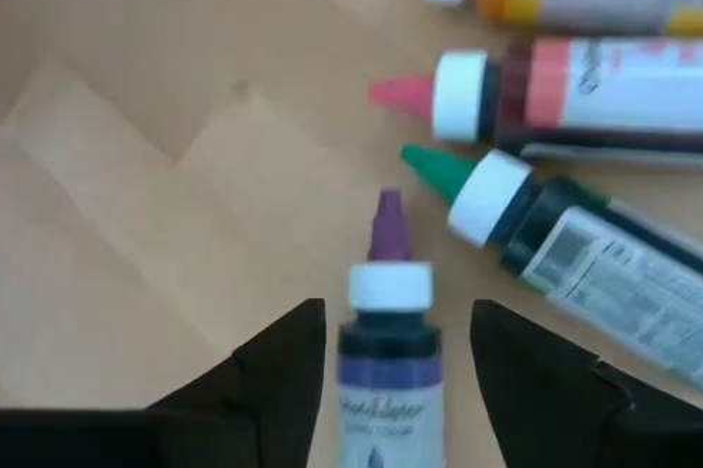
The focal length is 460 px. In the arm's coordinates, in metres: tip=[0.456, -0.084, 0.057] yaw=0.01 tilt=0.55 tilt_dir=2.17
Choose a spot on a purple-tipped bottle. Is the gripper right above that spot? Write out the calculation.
Purple-tipped bottle: at (390, 353)
Where the gripper would land: (420, 314)
Offset right in the picture ~ -0.007 m
Offset up in the picture ~ -0.011 m
Picture right, in the arm's axes = (cos(yaw), sin(yaw)) = (cos(0.01), sin(0.01)) = (1.000, 0.010)
Picture up, in the arm's axes = (-sin(yaw), cos(yaw)) = (-0.010, 1.000)
Move = offset right * picture right + offset up * picture up = -0.007 * (1.000, 0.010) + (-0.011) * (-0.010, 1.000) = (-0.007, -0.011) m
Goal = tip + move = (0.456, -0.084) + (-0.007, -0.011) = (0.449, -0.095) m
Length of the move = sqrt((-0.007)**2 + (-0.011)**2) = 0.013 m
Lined up (within 0.02 m)? 0.013 < 0.02, so yes
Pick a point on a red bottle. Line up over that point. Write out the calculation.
Red bottle: at (636, 99)
Where the gripper would land: (420, 314)
Offset right in the picture ~ 0.061 m
Offset up in the picture ~ 0.058 m
Picture right, in the arm's axes = (cos(yaw), sin(yaw)) = (cos(0.01), sin(0.01)) = (1.000, 0.010)
Picture up, in the arm's axes = (-sin(yaw), cos(yaw)) = (-0.010, 1.000)
Move = offset right * picture right + offset up * picture up = 0.061 * (1.000, 0.010) + 0.058 * (-0.010, 1.000) = (0.060, 0.059) m
Goal = tip + move = (0.456, -0.084) + (0.060, 0.059) = (0.516, -0.025) m
Length of the move = sqrt(0.060**2 + 0.059**2) = 0.084 m
Lined up already (within 0.02 m)? 0.084 >= 0.02, so no
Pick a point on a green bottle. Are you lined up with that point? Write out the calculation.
Green bottle: at (622, 284)
Where the gripper would land: (420, 314)
Offset right in the picture ~ 0.054 m
Offset up in the picture ~ 0.008 m
Picture right, in the arm's axes = (cos(yaw), sin(yaw)) = (cos(0.01), sin(0.01)) = (1.000, 0.010)
Picture up, in the arm's axes = (-sin(yaw), cos(yaw)) = (-0.010, 1.000)
Move = offset right * picture right + offset up * picture up = 0.054 * (1.000, 0.010) + 0.008 * (-0.010, 1.000) = (0.054, 0.009) m
Goal = tip + move = (0.456, -0.084) + (0.054, 0.009) = (0.510, -0.075) m
Length of the move = sqrt(0.054**2 + 0.009**2) = 0.055 m
Lined up (within 0.02 m)? 0.055 >= 0.02, so no
